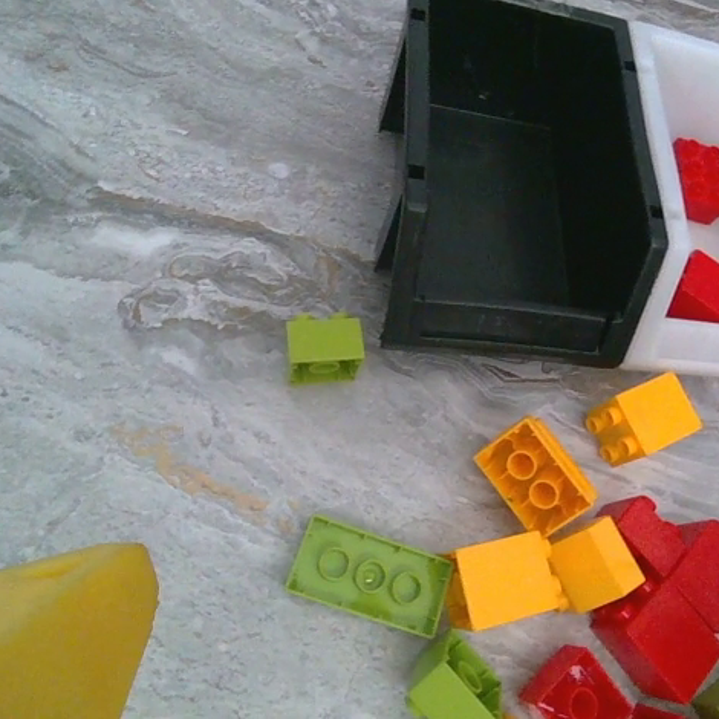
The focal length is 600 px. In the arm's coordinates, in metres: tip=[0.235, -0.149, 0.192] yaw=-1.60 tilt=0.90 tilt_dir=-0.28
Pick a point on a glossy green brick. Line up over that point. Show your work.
Glossy green brick: at (351, 569)
Going straight down, the gripper lands at: (328, 603)
Offset right in the image ~ 0.009 m
Offset up in the image ~ 0.013 m
Image right, in the arm's axes = (cos(yaw), sin(yaw)) = (cos(-1.60), sin(-1.60)) = (-0.029, -1.000)
Image up, in the arm's axes = (-sin(yaw), cos(yaw)) = (1.000, -0.029)
Move = offset right * image right + offset up * image up = 0.009 * (-0.029, -1.000) + 0.013 * (1.000, -0.029) = (0.013, -0.009) m
Target = tip + move = (0.235, -0.149) + (0.013, -0.009) = (0.248, -0.158) m
Distance to move = sqrt(0.013**2 + (-0.009)**2) = 0.016 m
Lined up already (within 0.02 m)? 0.016 < 0.02, so yes
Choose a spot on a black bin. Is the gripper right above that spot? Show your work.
Black bin: at (523, 240)
Going straight down, the gripper lands at: (328, 603)
Offset right in the image ~ 0.095 m
Offset up in the image ~ 0.192 m
Image right, in the arm's axes = (cos(yaw), sin(yaw)) = (cos(-1.60), sin(-1.60)) = (-0.029, -1.000)
Image up, in the arm's axes = (-sin(yaw), cos(yaw)) = (1.000, -0.029)
Move = offset right * image right + offset up * image up = 0.095 * (-0.029, -1.000) + 0.192 * (1.000, -0.029) = (0.189, -0.101) m
Target = tip + move = (0.235, -0.149) + (0.189, -0.101) = (0.424, -0.250) m
Distance to move = sqrt(0.189**2 + (-0.101)**2) = 0.214 m
Lined up (within 0.02 m)? 0.214 >= 0.02, so no
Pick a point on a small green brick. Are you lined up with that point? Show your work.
Small green brick: at (326, 352)
Going straight down, the gripper lands at: (328, 603)
Offset right in the image ~ -0.011 m
Offset up in the image ~ 0.099 m
Image right, in the arm's axes = (cos(yaw), sin(yaw)) = (cos(-1.60), sin(-1.60)) = (-0.029, -1.000)
Image up, in the arm's axes = (-sin(yaw), cos(yaw)) = (1.000, -0.029)
Move = offset right * image right + offset up * image up = -0.011 * (-0.029, -1.000) + 0.099 * (1.000, -0.029) = (0.099, 0.008) m
Target = tip + move = (0.235, -0.149) + (0.099, 0.008) = (0.334, -0.141) m
Distance to move = sqrt(0.099**2 + 0.008**2) = 0.099 m
Lined up (within 0.02 m)? 0.099 >= 0.02, so no
